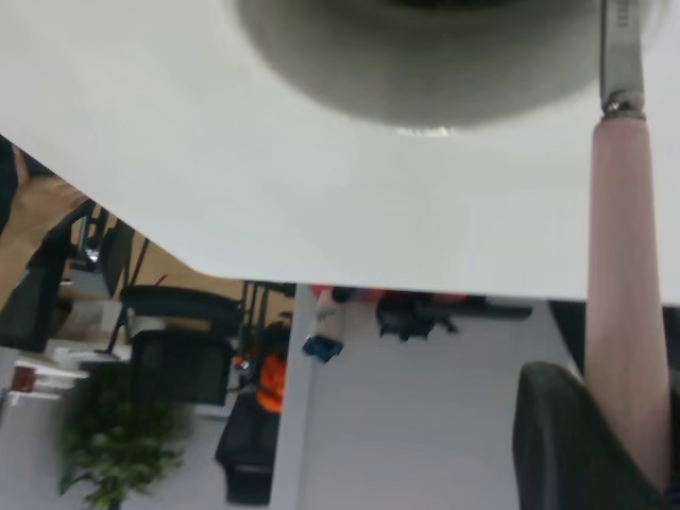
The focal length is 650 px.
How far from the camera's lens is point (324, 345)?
1.396 metres

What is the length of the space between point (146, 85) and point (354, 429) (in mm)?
1128

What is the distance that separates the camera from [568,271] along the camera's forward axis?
54.0 cm

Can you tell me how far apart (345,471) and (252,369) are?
1608mm

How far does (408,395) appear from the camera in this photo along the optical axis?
135.6 centimetres

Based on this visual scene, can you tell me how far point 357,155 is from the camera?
15.54 inches

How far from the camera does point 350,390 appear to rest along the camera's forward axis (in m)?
1.404

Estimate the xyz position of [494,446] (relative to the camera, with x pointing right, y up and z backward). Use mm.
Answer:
(287, -360, -1276)

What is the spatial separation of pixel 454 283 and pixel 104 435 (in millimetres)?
4657

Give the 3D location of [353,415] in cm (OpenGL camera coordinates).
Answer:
(1.3, -32.7, -138.7)

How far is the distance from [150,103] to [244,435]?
2956 mm

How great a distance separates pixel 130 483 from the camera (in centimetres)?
476.0

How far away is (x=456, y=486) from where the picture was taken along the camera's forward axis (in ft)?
4.197

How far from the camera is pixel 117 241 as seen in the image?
4.211 feet

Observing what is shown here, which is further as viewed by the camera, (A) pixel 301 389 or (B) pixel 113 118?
(A) pixel 301 389

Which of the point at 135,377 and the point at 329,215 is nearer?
the point at 329,215

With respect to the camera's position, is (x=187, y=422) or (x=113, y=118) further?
(x=187, y=422)

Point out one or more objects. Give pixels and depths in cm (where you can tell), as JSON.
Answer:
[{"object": "pink handle", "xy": [626, 267]}, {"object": "plant", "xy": [107, 468], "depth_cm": 476.0}]
